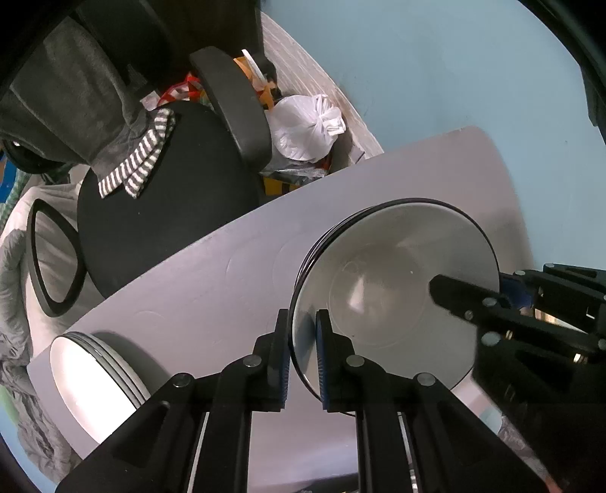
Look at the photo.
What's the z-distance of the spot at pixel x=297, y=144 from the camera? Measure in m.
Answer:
About 0.543 metres.
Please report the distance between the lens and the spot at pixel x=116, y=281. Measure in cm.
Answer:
About 38.7 centimetres.
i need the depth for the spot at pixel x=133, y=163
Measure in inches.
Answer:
About 14.2 inches.
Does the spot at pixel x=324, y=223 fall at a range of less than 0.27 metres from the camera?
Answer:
Yes.
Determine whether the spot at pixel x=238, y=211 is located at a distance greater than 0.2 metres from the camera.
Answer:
Yes.
